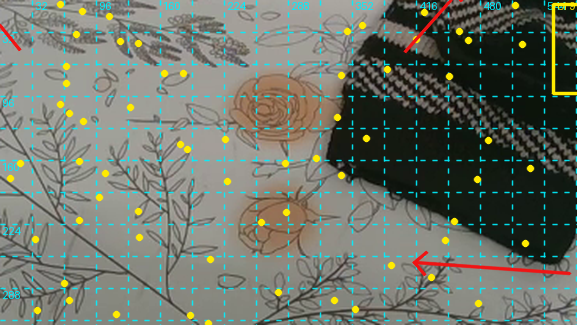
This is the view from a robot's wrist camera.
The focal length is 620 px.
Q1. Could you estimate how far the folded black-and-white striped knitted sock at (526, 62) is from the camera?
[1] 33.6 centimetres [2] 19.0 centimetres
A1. [2]

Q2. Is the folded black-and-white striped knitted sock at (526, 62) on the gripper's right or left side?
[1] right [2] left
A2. [1]

